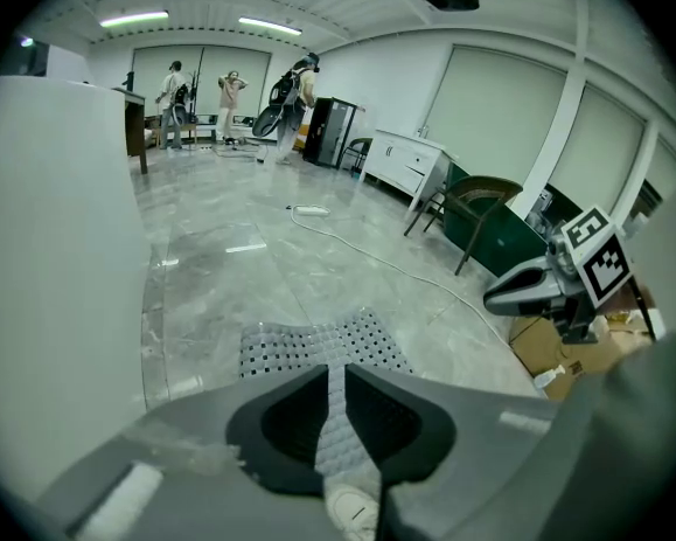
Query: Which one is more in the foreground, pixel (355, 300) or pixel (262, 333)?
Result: Pixel (262, 333)
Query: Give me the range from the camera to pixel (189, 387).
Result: Around 264 mm
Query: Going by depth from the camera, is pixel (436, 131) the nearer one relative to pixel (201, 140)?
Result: Yes
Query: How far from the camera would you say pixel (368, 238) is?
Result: Around 996 mm
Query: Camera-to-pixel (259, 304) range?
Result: Around 485 mm
